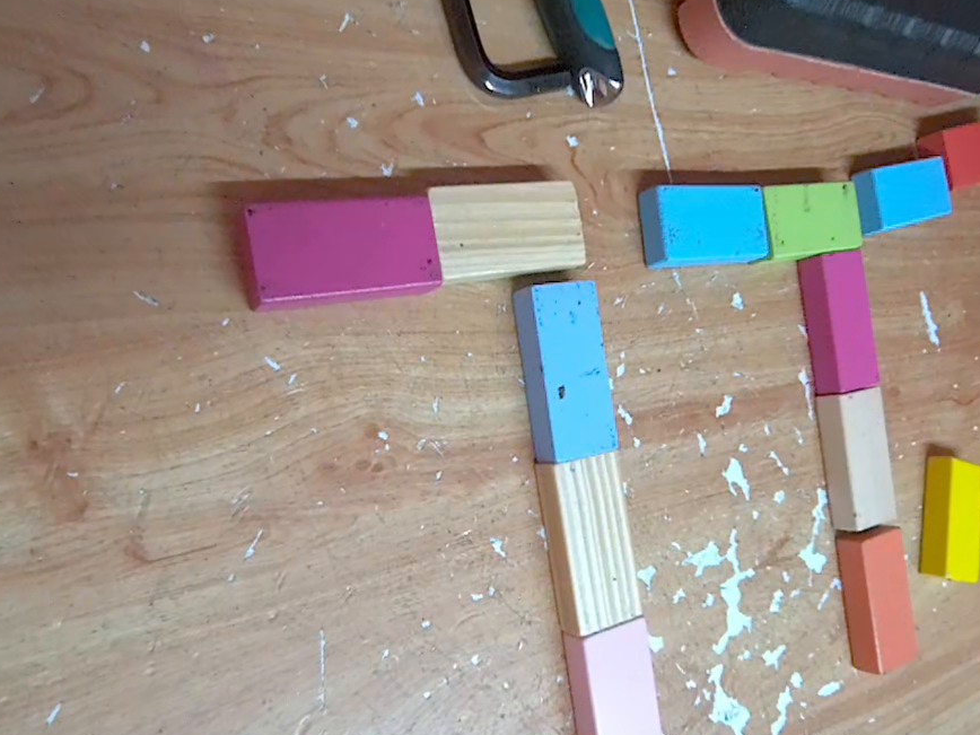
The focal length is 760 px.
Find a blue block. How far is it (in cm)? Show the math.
Position in the image: (553, 308)
Edges: (523, 377), (606, 365)
Apparent span = √((606 − 523)² + (377 − 365)²) = 84 px
True span ≈ 3.1 cm
Distance from the camera = focal length × true span ÷ apparent span = 760 × 3.1 ÷ 84 = 28.0 cm
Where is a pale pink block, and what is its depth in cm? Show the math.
Position in the image: (606, 662)
Edges: (576, 719), (658, 707)
Apparent span = √((658 − 576)² + (719 − 707)²) = 83 px
True span ≈ 3.3 cm
Distance from the camera = focal length × true span ÷ apparent span = 760 × 3.3 ÷ 83 = 30.2 cm
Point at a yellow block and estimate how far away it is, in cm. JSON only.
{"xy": [953, 478], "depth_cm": 38.2}
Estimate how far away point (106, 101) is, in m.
0.219
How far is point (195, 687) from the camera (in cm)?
22.5
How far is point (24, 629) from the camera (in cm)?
20.6
